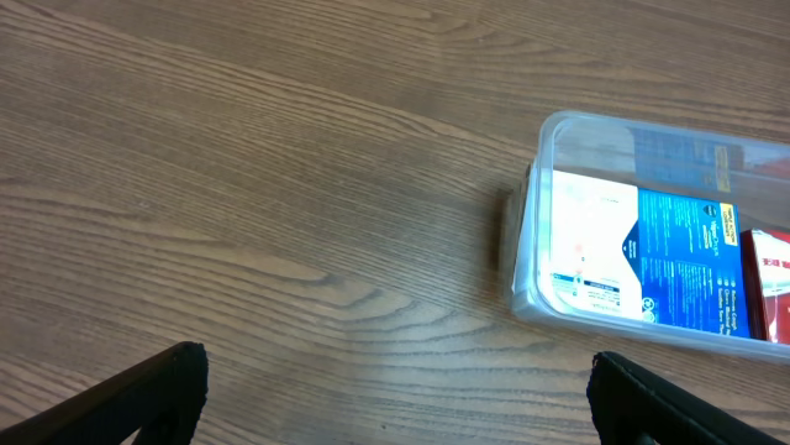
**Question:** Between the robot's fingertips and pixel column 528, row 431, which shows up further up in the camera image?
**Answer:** the robot's fingertips

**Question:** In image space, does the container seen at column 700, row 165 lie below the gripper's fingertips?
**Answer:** no

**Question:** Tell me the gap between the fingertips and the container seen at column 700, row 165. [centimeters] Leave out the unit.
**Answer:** 29.5

